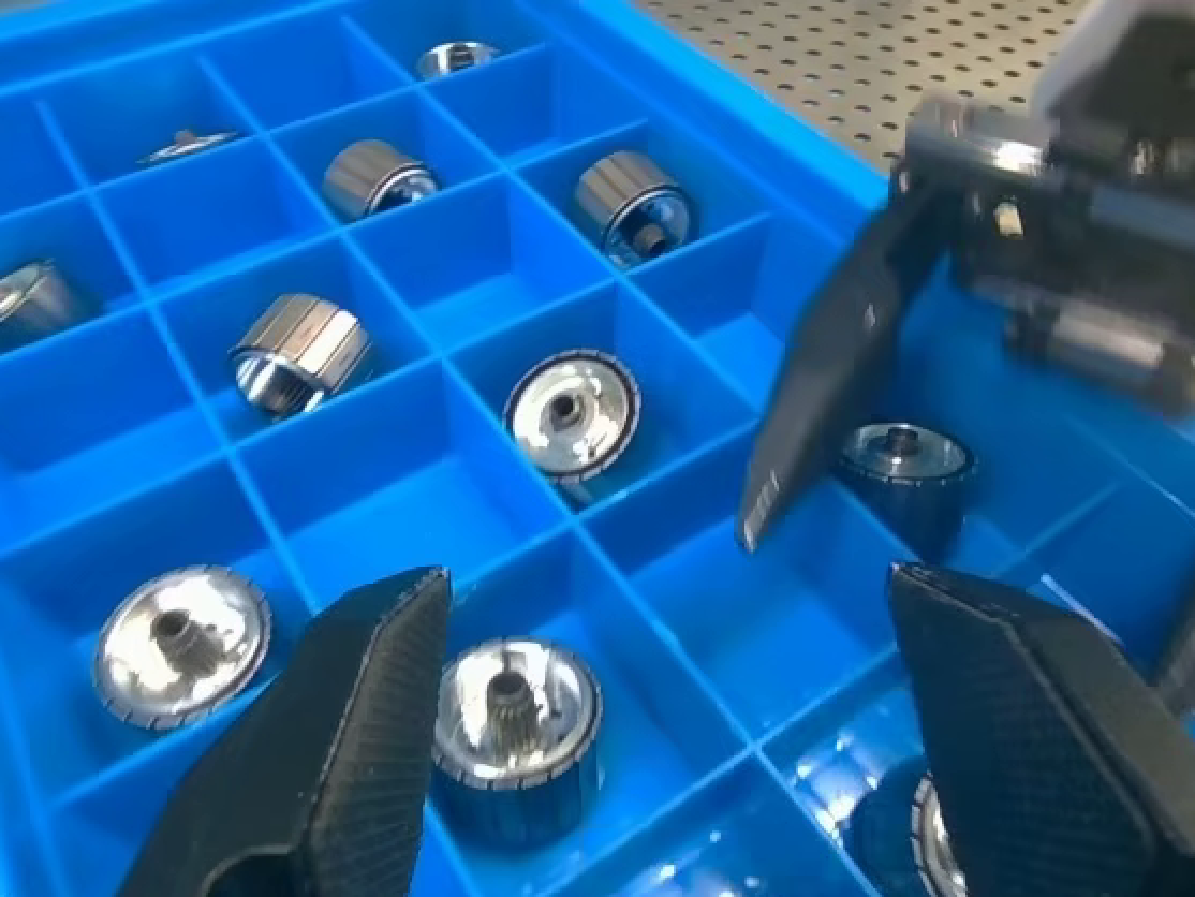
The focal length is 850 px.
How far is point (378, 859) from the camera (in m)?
0.074
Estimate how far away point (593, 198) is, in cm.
24.7
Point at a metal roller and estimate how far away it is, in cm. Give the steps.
Location: (305, 348)
Opposite edges: (244, 396), (347, 312)
Apparent size = √((347 - 244)² + (396 - 312)²) = 133 px
True size ≈ 3.5 cm
Depth = focal length · true size / apparent size = 850 · 3.5 / 133 = 22.4 cm
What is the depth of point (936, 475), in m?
0.191
